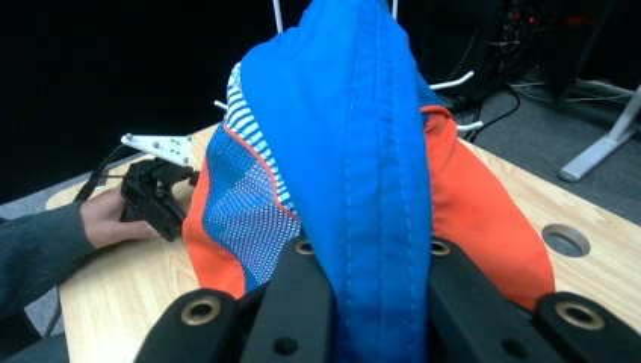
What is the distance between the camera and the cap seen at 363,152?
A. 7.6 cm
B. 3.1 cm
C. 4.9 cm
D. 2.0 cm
A. 7.6 cm
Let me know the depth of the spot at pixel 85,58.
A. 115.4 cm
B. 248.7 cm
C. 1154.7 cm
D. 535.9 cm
A. 115.4 cm
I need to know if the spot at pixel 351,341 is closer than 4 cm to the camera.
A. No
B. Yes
A. No
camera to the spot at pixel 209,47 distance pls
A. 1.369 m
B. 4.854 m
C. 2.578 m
A. 1.369 m
